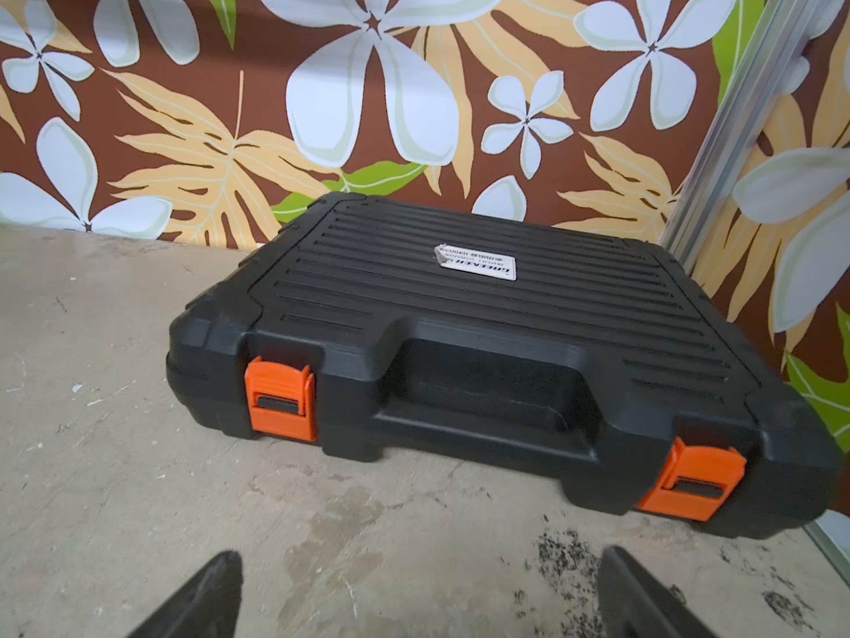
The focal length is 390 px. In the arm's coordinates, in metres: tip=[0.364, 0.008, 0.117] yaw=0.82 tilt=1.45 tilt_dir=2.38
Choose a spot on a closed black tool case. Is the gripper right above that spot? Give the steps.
Closed black tool case: at (497, 361)
Spot straight below the gripper: below the image
Error right in the image ≈ 0.050 m
Error up in the image ≈ 0.141 m
Image right, in the arm's axes = (cos(yaw), sin(yaw)) = (cos(0.82), sin(0.82)) = (0.682, 0.731)
Image up, in the arm's axes = (-sin(yaw), cos(yaw)) = (-0.731, 0.682)
Move = error right * image right + error up * image up = 0.050 * (0.682, 0.731) + 0.141 * (-0.731, 0.682) = (-0.069, 0.133) m
New position = tip + move = (0.364, 0.008) + (-0.069, 0.133) = (0.295, 0.141) m
Length of the move = sqrt((-0.069)^2 + 0.133^2) = 0.150 m
Lined up (within 0.02 m)? 0.150 >= 0.02, so no
